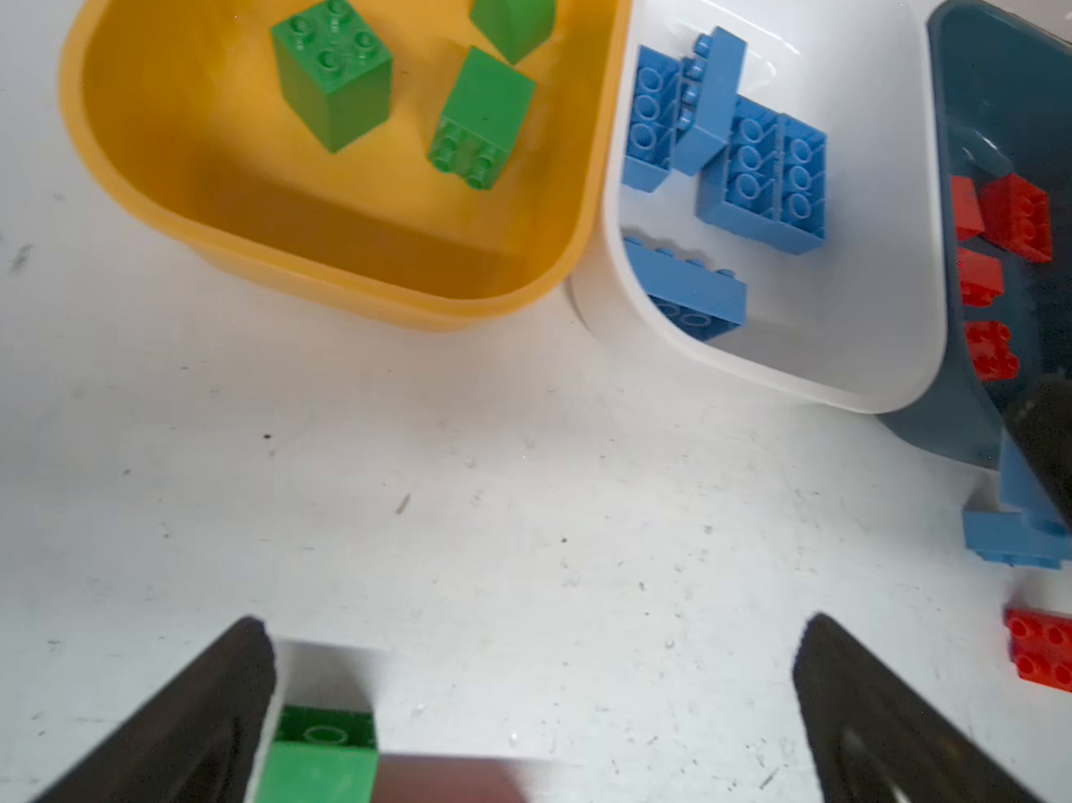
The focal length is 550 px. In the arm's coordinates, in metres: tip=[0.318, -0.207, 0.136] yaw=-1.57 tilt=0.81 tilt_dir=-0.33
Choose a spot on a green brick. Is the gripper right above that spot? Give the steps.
Green brick: at (514, 1)
Where the gripper would land: (417, 567)
Gap right in the image ≈ 0.027 m
Gap up in the image ≈ 0.228 m
Image right, in the arm's axes = (cos(yaw), sin(yaw)) = (cos(-1.57), sin(-1.57)) = (0.001, -1.000)
Image up, in the arm's axes = (-sin(yaw), cos(yaw)) = (1.000, 0.001)
Move = gap right × image right + gap up × image up = 0.027 × (0.001, -1.000) + 0.228 × (1.000, 0.001) = (0.228, -0.027) m
Goal = tip + move = (0.318, -0.207) + (0.228, -0.027) = (0.546, -0.234) m
Distance to move = √(0.228² + (-0.027)²) = 0.230 m
Lined up (within 0.02 m)? 0.230 ≥ 0.02, so no
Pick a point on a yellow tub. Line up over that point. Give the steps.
Yellow tub: at (358, 230)
Where the gripper would land: (417, 567)
Gap right in the image ≈ -0.032 m
Gap up in the image ≈ 0.125 m
Image right, in the arm's axes = (cos(yaw), sin(yaw)) = (cos(-1.57), sin(-1.57)) = (0.001, -1.000)
Image up, in the arm's axes = (-sin(yaw), cos(yaw)) = (1.000, 0.001)
Move = gap right × image right + gap up × image up = -0.032 × (0.001, -1.000) + 0.125 × (1.000, 0.001) = (0.125, 0.032) m
Goal = tip + move = (0.318, -0.207) + (0.125, 0.032) = (0.443, -0.175) m
Distance to move = √(0.125² + 0.032²) = 0.129 m
Lined up to begin with (within 0.02 m)? 0.129 ≥ 0.02, so no
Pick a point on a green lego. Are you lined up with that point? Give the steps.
Green lego: at (336, 61)
Where the gripper would land: (417, 567)
Gap right in the image ≈ -0.045 m
Gap up in the image ≈ 0.168 m
Image right, in the arm's axes = (cos(yaw), sin(yaw)) = (cos(-1.57), sin(-1.57)) = (0.001, -1.000)
Image up, in the arm's axes = (-sin(yaw), cos(yaw)) = (1.000, 0.001)
Move = gap right × image right + gap up × image up = -0.045 × (0.001, -1.000) + 0.168 × (1.000, 0.001) = (0.168, 0.045) m
Goal = tip + move = (0.318, -0.207) + (0.168, 0.045) = (0.486, -0.162) m
Distance to move = √(0.168² + 0.045²) = 0.174 m
Lined up (within 0.02 m)? 0.174 ≥ 0.02, so no
